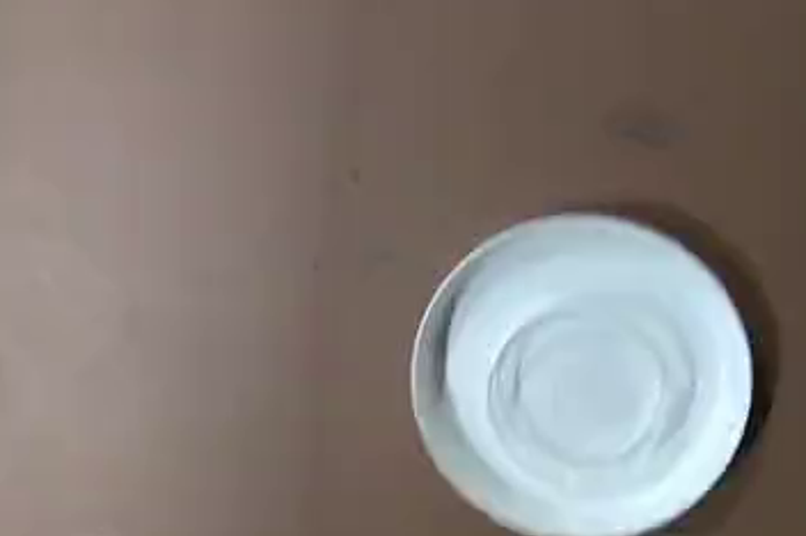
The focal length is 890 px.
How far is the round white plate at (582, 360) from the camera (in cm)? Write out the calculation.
Actual size ≈ 18.6 cm
Edge pixels: (413, 379), (752, 379)
Apparent size = 752 - 413 = 339 px
Distance from the camera = focal length × actual size / apparent size = 890 × 18.6 / 339 = 48.8 cm
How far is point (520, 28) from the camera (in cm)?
48.0
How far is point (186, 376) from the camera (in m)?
0.538
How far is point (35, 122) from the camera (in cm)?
52.6
